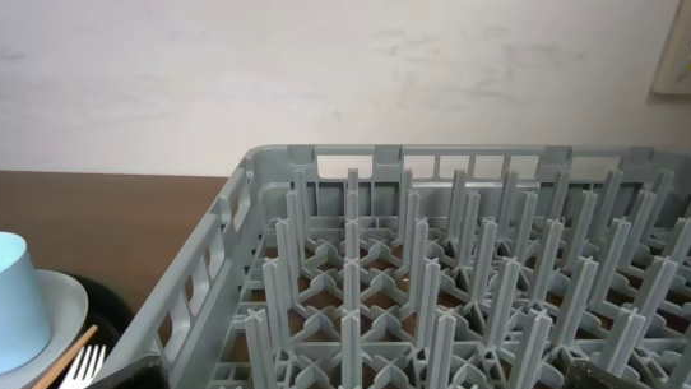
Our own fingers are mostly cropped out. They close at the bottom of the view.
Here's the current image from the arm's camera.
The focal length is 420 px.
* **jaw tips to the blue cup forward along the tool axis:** 12.6 cm.
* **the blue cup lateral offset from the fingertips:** 21.5 cm to the left.
